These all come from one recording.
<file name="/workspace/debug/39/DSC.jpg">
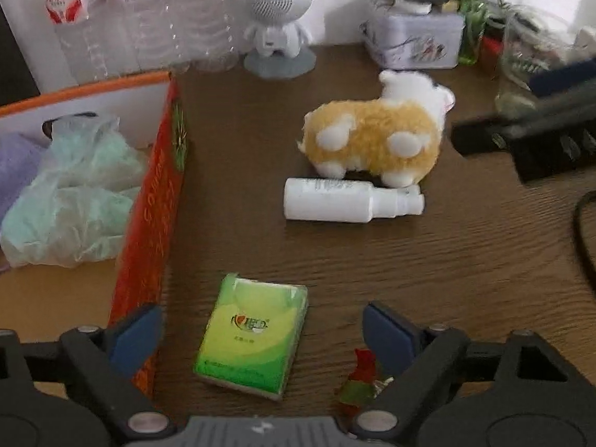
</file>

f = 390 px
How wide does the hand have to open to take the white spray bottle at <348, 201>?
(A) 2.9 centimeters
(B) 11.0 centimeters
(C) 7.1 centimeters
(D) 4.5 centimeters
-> A
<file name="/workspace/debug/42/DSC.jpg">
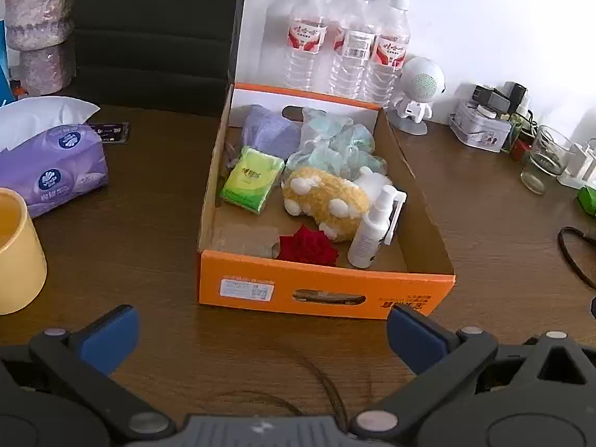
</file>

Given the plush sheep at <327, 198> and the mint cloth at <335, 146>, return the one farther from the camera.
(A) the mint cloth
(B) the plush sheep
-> A
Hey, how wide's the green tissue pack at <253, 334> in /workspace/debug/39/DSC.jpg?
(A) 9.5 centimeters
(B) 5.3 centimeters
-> B
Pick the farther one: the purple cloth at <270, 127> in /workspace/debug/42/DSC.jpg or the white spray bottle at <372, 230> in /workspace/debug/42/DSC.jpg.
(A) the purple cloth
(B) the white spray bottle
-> A
